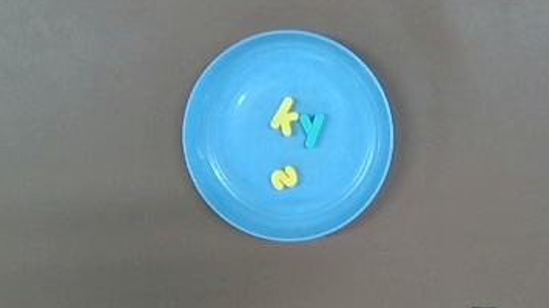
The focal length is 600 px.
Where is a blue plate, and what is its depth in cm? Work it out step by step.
Position in the image: (223, 153)
Endpoints: (182, 135), (394, 135)
Size in the image = 394 − 182 = 212 px
Real size ≈ 19.8 cm
Depth = focal length × real size / size in the image = 600 × 19.8 / 212 = 56.0 cm
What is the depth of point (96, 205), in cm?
59.4
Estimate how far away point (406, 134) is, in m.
0.578
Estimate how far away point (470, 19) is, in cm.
57.2
